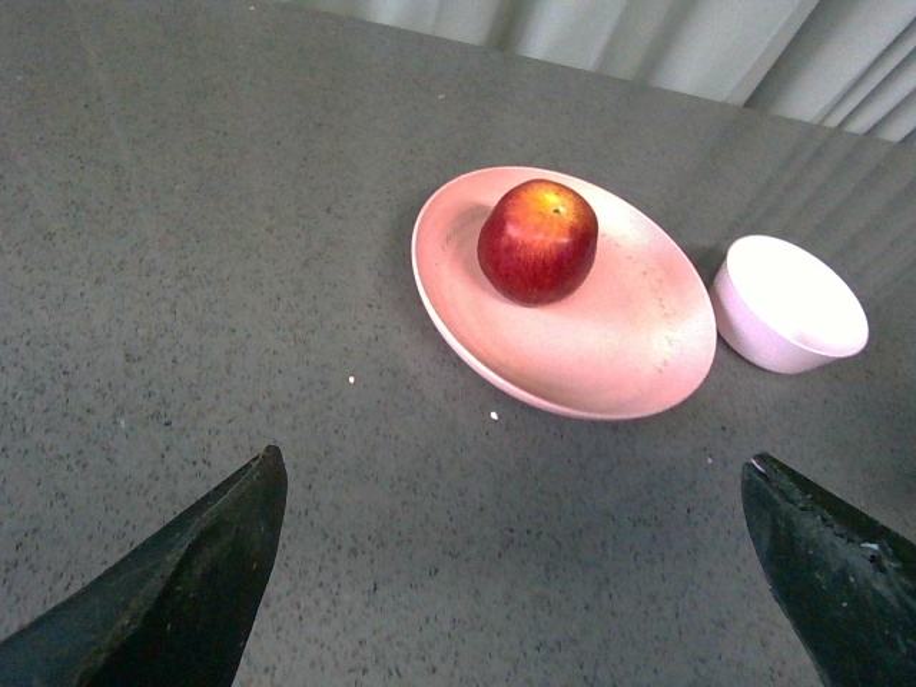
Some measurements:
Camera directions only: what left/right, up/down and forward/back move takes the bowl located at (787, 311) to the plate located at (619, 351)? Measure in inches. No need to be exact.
6 inches left, 1 inch down and 3 inches back.
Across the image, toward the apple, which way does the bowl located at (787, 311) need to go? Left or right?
Left.
